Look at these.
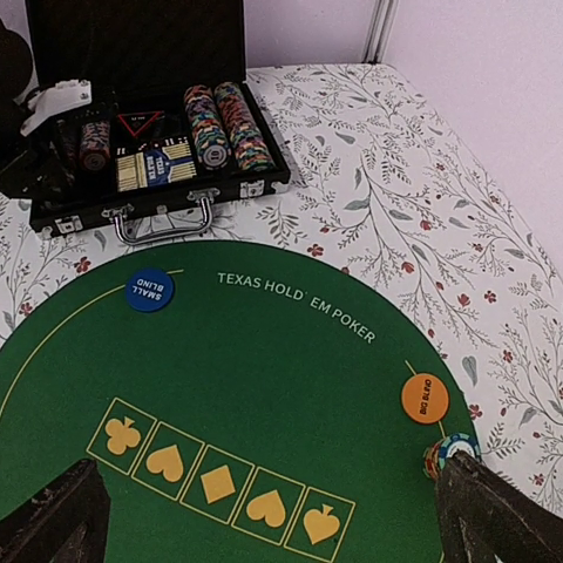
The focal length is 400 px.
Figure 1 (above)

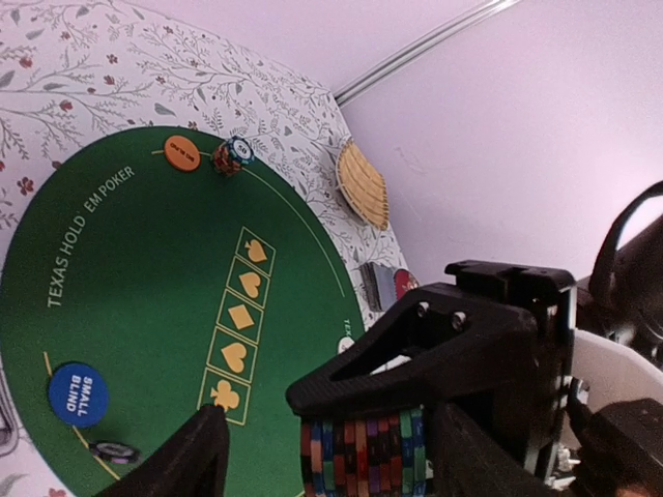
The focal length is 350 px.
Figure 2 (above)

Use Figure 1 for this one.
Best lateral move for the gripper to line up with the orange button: right.
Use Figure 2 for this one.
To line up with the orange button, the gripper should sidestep left.
